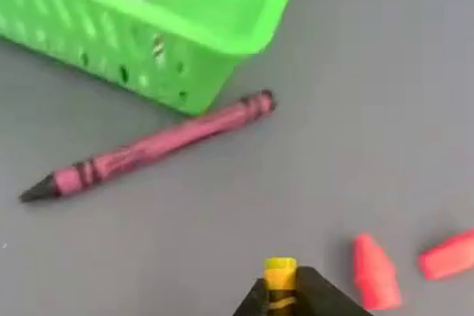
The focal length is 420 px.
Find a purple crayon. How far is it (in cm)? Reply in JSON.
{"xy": [76, 178], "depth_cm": 13.1}
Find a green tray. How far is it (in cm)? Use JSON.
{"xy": [159, 35], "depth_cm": 10.0}
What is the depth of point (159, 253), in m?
0.135
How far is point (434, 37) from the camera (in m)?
0.175
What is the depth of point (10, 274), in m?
0.127
